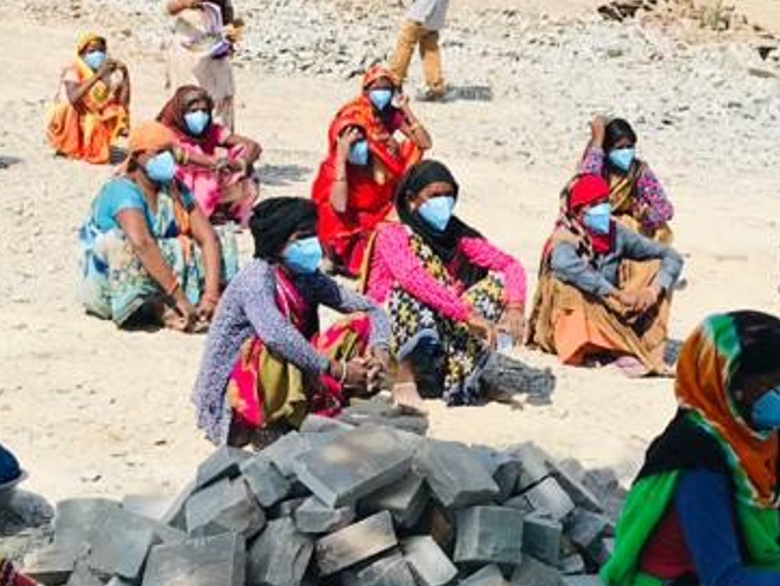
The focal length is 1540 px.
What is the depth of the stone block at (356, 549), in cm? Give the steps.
Opposite edges: (313, 562), (394, 526)
Real size ≈ 24.5 cm
Size in the image = sqrt((394 - 313)^2 + (562 - 526)^2) = 89 px
Depth = focal length * real size / size in the image = 1540 * 24.5 / 89 = 423.9 cm
